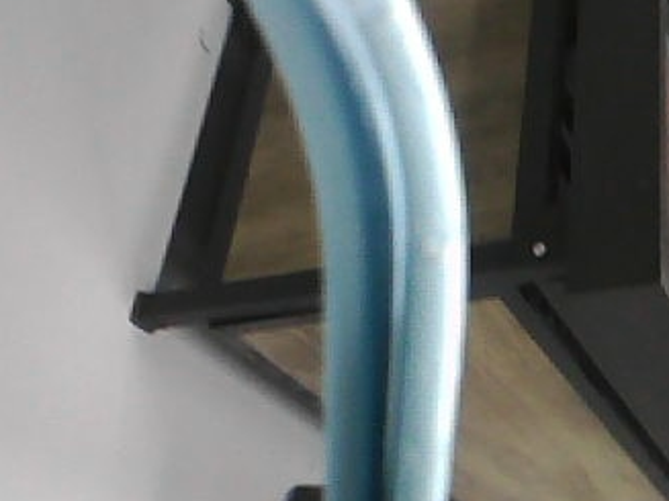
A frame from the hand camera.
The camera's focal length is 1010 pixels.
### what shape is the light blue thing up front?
a long curved band, like an arc

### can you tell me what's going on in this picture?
a smooth light blue piece curves down through the middle, very close to the camera. behind it there's a black frame with brown wood-look panels, seen at an odd angle. the left side is mostly a plain pale grey surface.

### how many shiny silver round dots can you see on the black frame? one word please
one

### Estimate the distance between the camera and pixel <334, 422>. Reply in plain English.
Roughly 0.09 m from the viewpoint.

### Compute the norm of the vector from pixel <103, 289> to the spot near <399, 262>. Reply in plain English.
Around 1.35 m.

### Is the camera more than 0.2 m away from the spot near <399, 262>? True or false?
false

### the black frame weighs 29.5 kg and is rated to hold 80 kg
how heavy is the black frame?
29.5 kg

